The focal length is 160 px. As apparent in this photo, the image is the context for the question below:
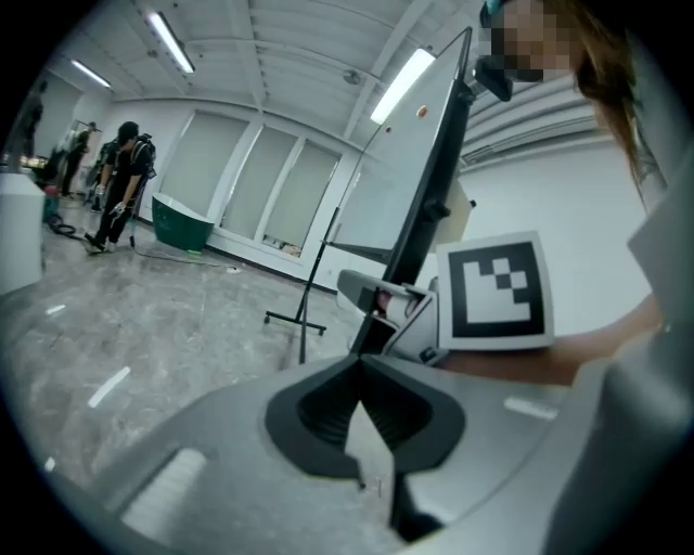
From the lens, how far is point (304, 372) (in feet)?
0.25

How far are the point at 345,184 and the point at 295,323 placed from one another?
96.36 inches

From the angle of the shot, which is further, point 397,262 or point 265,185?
point 265,185

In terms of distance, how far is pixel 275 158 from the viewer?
231.7 cm

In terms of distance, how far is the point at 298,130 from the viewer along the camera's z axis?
2.25 metres

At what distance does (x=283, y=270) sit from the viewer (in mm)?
2630

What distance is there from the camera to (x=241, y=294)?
1486mm

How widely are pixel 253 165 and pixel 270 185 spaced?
1.724 ft

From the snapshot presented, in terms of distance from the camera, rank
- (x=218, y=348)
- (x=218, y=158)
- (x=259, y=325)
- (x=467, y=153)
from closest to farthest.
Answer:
1. (x=218, y=348)
2. (x=259, y=325)
3. (x=467, y=153)
4. (x=218, y=158)

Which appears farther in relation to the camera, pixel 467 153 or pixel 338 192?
pixel 338 192

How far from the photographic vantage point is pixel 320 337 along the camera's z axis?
137.4cm

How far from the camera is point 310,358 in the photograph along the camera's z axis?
1053mm

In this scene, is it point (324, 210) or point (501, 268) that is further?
point (324, 210)

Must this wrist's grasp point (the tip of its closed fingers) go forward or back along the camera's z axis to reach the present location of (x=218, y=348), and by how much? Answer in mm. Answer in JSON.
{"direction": "forward", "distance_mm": 644}

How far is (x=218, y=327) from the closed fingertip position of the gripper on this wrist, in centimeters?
126.4

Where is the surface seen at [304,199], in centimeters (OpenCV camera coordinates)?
(-85.2, -132.0, 259.6)

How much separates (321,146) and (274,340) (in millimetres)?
3144

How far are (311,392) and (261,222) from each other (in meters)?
2.95

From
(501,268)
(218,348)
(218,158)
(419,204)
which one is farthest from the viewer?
(218,158)

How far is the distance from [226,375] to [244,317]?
63.4cm

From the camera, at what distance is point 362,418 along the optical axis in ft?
2.27

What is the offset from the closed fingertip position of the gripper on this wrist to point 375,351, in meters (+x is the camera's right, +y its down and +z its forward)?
(0.014, 0.022, 0.044)

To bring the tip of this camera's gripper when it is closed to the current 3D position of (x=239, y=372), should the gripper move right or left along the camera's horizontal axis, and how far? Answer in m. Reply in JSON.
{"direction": "left", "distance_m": 0.615}

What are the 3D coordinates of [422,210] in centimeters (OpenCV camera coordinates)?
(6.9, -6.6, 15.1)

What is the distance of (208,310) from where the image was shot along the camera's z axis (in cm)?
100.3

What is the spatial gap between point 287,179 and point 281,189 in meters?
0.21

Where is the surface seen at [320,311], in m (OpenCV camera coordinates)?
(-0.407, 0.431, 1.951)
